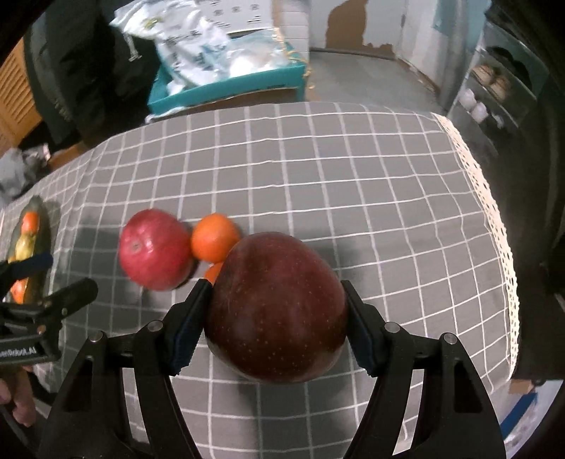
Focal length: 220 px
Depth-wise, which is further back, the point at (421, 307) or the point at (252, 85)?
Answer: The point at (252, 85)
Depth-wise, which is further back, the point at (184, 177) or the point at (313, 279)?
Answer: The point at (184, 177)
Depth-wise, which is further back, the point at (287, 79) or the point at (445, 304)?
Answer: The point at (287, 79)
